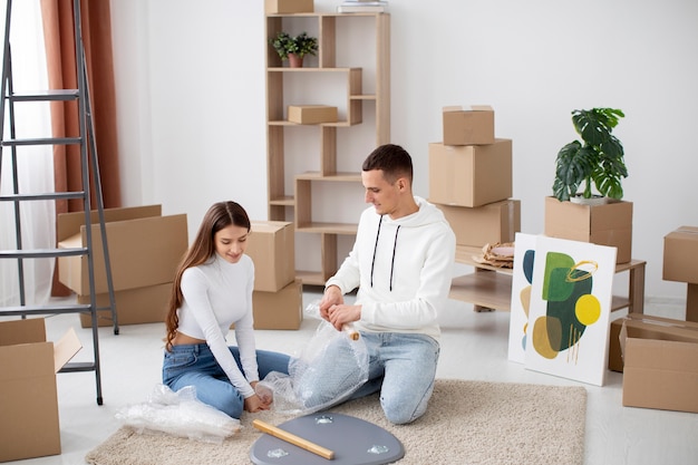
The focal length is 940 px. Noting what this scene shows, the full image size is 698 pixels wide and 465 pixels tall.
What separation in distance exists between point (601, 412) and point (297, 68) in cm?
244

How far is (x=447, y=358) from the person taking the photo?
3.96 m

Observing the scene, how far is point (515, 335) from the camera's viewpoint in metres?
3.89

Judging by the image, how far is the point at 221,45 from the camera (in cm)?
524

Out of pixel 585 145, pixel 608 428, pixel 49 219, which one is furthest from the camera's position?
pixel 49 219

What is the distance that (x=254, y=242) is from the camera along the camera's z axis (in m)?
4.33

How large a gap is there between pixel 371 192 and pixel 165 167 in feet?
7.95

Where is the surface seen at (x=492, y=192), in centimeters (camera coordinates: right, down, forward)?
(68, -19, 447)

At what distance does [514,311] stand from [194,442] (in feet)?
4.87

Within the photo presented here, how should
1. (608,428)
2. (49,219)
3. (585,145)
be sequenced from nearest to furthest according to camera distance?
(608,428)
(585,145)
(49,219)

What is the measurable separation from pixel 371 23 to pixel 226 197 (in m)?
1.29

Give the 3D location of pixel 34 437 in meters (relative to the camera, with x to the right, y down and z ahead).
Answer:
(-1.00, 0.65, 2.98)

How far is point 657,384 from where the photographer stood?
11.0 ft

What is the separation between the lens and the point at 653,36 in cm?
462

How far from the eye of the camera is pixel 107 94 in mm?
5109

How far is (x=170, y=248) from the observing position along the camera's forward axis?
4457 mm

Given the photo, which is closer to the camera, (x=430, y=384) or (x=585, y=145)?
(x=430, y=384)

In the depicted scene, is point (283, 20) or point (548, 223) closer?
point (548, 223)

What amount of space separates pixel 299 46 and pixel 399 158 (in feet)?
6.13

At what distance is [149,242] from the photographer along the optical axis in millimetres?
4398

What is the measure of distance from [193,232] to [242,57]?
3.45ft

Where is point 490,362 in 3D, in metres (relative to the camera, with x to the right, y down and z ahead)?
(0.58, 0.54, 3.91)

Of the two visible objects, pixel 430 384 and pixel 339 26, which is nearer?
pixel 430 384
